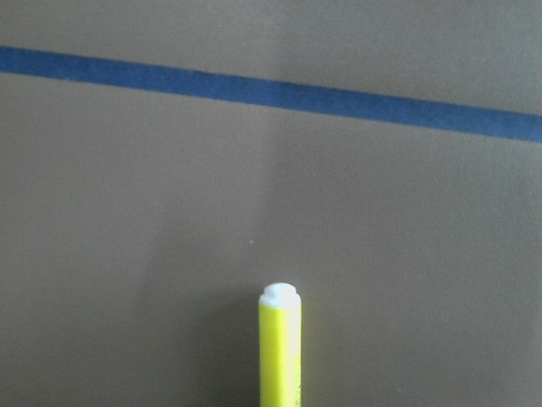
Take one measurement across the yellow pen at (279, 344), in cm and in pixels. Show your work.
Real span ≈ 1.5 cm
Edge pixels: (260, 344), (300, 344)
Apparent span = 300 - 260 = 40 px
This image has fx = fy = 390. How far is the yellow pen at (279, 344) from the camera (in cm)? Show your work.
Depth = focal length · real span / apparent span = 390 · 1.5 / 40 = 14.6 cm
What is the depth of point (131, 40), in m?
0.155
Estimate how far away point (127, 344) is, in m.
0.161
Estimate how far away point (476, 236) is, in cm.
15.7
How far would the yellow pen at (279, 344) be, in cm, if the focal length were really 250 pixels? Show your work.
Depth = focal length · real span / apparent span = 250 · 1.5 / 40 = 9.4 cm
